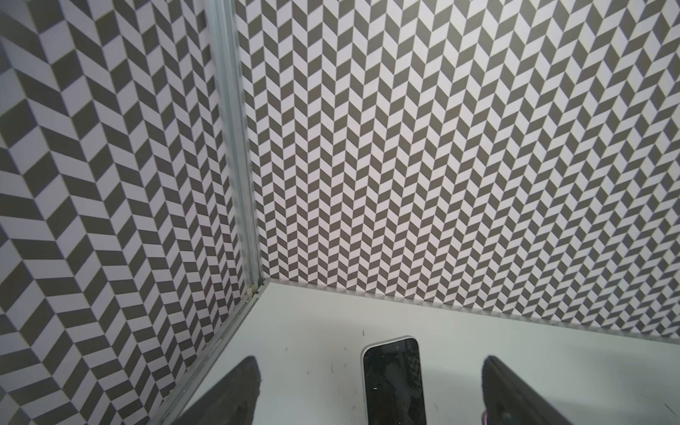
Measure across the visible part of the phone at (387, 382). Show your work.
Actual size ~ 6.7 cm
Edge pixels: (363, 385), (421, 380)
Size in pixels = sqrt((421 - 363)**2 + (385 - 380)**2) = 58 px
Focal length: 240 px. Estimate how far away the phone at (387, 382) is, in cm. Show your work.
Distance from the camera = focal length * actual size / size in pixels = 240 * 6.7 / 58 = 27.7 cm
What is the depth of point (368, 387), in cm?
26.1
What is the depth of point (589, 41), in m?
0.367
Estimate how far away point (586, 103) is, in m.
0.403
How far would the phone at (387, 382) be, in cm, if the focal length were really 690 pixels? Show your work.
Distance from the camera = focal length * actual size / size in pixels = 690 * 6.7 / 58 = 79.7 cm
